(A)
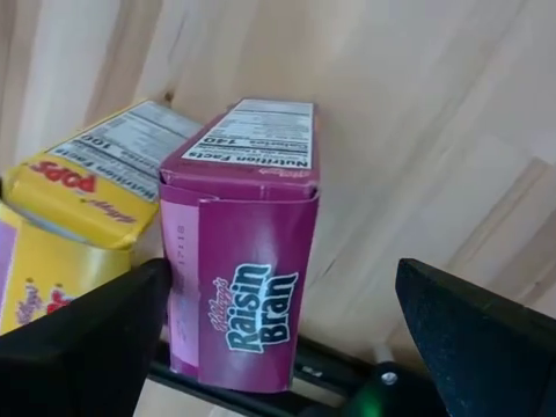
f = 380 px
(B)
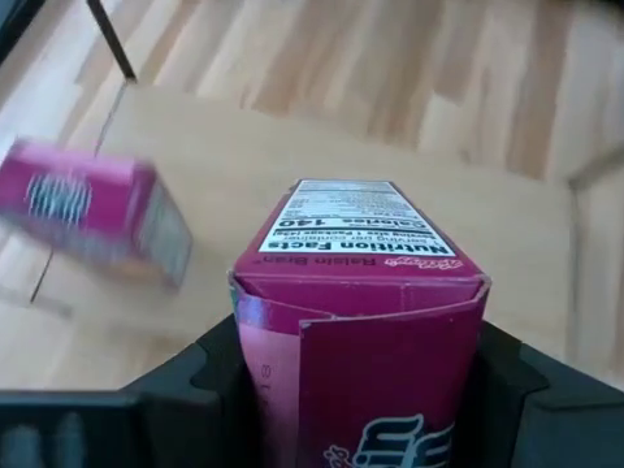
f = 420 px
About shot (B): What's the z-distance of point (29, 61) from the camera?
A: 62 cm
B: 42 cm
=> B
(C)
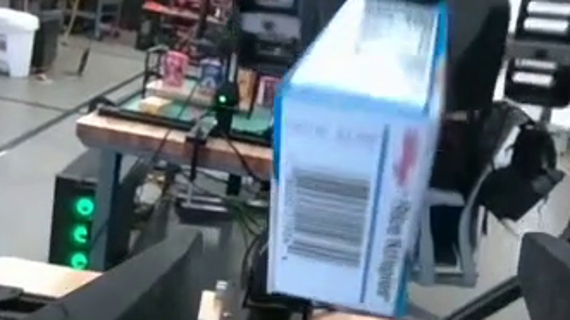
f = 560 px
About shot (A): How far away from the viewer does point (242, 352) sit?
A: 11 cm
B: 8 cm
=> A
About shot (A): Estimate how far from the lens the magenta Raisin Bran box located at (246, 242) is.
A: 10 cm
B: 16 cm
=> A
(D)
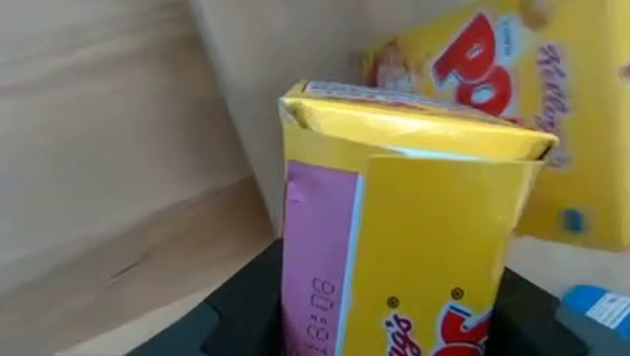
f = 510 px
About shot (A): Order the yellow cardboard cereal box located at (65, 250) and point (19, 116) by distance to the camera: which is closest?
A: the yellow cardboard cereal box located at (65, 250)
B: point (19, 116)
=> A
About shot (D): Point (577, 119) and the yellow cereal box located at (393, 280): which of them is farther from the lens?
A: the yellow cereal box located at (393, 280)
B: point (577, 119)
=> B
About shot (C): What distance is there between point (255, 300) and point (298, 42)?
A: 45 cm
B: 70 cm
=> A
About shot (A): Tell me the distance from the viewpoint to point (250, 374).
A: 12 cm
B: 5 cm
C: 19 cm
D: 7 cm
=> A
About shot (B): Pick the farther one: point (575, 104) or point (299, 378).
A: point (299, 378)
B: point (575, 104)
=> B
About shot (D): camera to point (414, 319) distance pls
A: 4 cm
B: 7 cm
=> B
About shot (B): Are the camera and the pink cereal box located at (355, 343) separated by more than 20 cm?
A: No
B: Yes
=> A
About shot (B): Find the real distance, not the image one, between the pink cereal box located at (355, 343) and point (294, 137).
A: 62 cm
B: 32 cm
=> B
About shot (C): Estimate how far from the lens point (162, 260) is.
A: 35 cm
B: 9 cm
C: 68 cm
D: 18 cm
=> B
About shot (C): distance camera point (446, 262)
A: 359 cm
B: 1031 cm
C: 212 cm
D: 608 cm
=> C
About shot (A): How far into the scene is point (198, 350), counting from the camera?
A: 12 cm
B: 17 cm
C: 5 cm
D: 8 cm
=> A
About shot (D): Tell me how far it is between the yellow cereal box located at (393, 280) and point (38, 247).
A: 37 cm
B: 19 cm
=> B
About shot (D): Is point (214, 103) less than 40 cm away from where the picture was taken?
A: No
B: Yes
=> B
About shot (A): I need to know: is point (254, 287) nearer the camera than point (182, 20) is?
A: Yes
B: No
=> A
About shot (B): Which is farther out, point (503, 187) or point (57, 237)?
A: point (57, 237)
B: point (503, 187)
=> B
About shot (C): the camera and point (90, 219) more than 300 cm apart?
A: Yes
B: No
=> B
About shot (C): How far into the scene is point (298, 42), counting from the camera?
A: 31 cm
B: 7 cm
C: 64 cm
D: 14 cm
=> A
